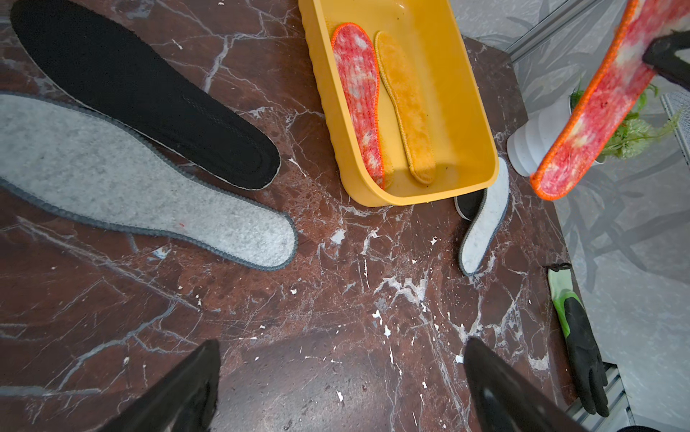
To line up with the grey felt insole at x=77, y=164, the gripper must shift left.
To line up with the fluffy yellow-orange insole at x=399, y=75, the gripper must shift right.
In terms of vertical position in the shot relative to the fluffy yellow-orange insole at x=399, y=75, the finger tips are further down.
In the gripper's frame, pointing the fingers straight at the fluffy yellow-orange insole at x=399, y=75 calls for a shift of 8.6 centimetres to the right and 9.8 centimetres up.
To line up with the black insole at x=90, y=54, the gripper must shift left.
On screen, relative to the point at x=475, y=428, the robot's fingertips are higher.
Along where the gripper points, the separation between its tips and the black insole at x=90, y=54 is 18.5 centimetres.
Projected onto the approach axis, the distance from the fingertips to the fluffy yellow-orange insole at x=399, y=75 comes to 36.2 centimetres.
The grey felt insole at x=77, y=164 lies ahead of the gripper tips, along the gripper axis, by 12.7 centimetres.
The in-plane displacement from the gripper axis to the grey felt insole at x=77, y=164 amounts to 21.2 centimetres to the left and 3.5 centimetres up.
